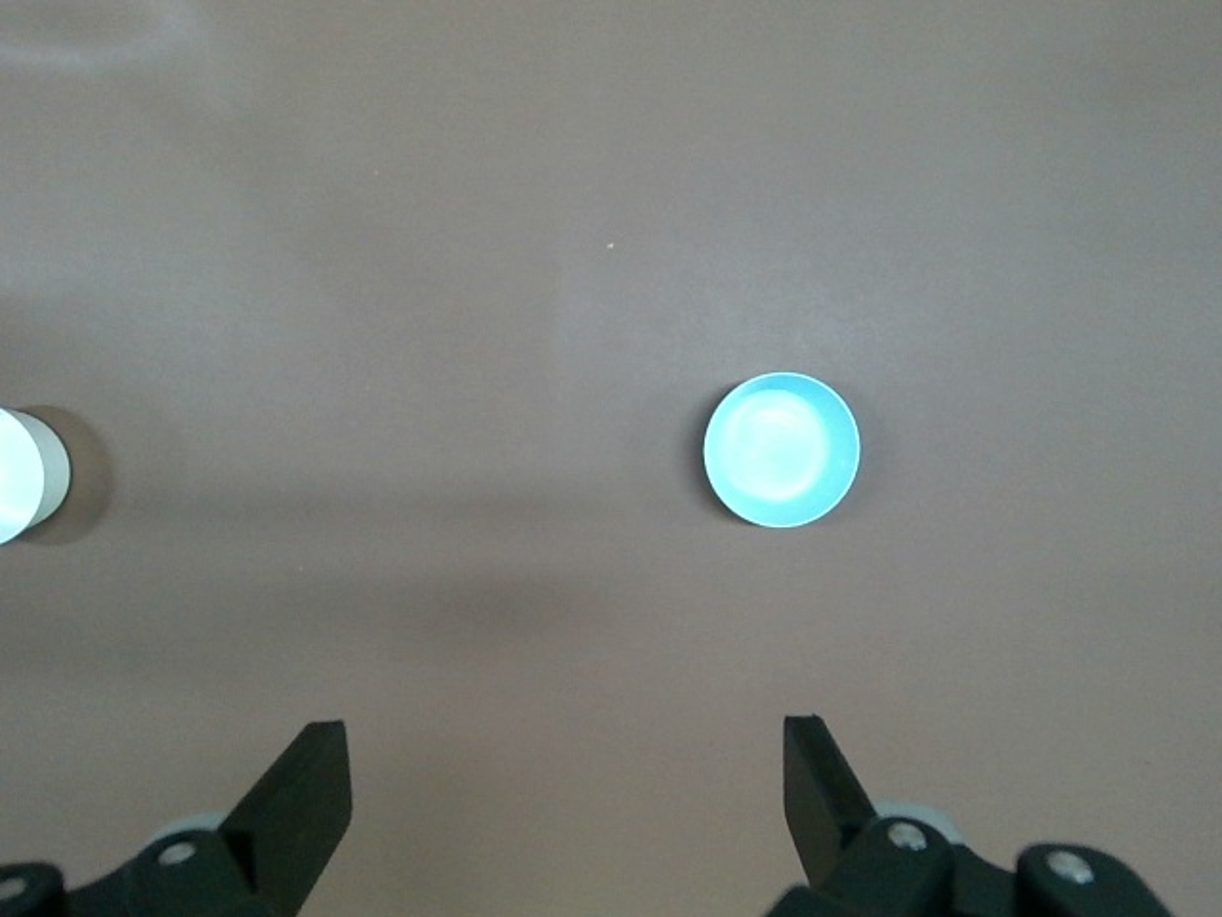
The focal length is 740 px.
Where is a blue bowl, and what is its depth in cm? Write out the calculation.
Position in the image: (781, 446)
Edge pixels: (703, 450), (860, 450)
Span in pixels = 860 - 703 = 157 px
Real span ≈ 12.4 cm
Depth = focal length · real span / span in pixels = 740 · 12.4 / 157 = 58.4 cm
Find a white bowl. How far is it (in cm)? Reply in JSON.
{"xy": [25, 474], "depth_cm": 56.7}
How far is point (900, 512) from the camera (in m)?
0.616
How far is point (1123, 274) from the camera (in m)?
0.592
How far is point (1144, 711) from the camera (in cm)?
62.2
